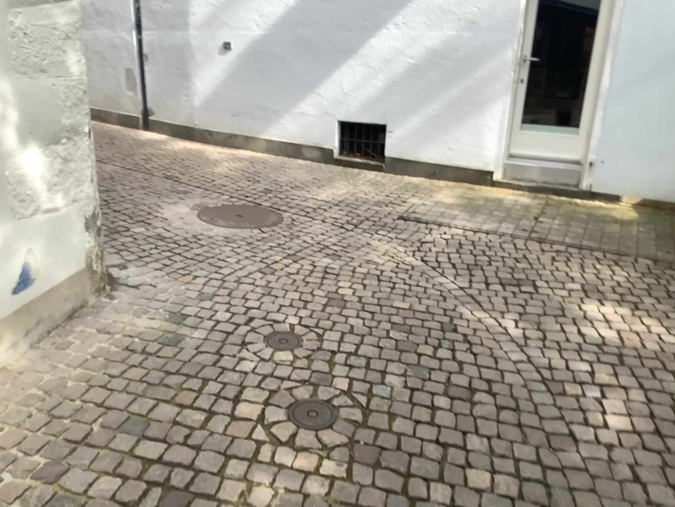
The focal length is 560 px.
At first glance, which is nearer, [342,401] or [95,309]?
[342,401]

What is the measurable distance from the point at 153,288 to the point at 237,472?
5.41ft

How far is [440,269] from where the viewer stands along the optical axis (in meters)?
3.98

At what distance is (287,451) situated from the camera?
81.1 inches

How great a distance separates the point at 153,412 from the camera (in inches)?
87.5

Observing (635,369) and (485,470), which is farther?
(635,369)

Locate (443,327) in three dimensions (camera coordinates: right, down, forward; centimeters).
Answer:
(62, 41, 313)

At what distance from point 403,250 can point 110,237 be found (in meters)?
2.16

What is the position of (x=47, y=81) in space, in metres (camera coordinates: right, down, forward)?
(-1.27, -0.76, 2.49)

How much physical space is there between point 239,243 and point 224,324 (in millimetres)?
1343

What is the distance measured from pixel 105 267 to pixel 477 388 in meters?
2.32

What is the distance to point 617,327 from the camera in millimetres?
3195

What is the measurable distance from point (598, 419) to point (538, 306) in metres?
1.14

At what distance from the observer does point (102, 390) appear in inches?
91.7

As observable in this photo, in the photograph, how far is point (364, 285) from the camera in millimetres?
3635

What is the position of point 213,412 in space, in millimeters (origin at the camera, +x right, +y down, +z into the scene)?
(-476, 636, 2250)

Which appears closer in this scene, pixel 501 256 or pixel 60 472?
pixel 60 472

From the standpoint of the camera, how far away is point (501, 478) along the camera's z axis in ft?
6.60

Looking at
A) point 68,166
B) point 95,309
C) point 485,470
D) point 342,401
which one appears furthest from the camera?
point 95,309

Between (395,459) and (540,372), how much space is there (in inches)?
41.2

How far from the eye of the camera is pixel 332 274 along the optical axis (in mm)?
3752

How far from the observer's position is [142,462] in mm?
1955

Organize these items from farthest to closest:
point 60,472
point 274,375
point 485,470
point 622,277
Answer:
point 622,277
point 274,375
point 485,470
point 60,472
